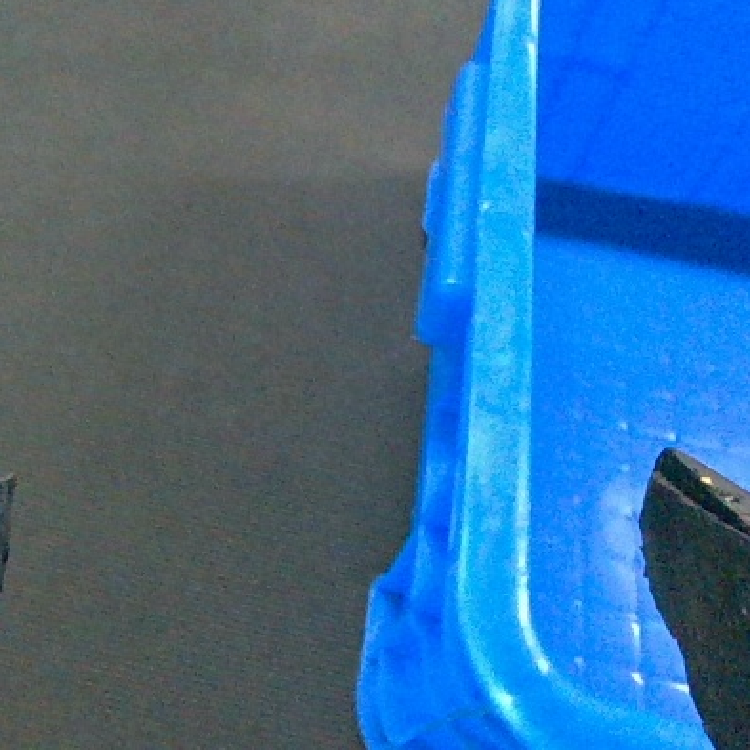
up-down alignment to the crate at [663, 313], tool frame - down 5.2 inches
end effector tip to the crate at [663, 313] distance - 14.0 inches
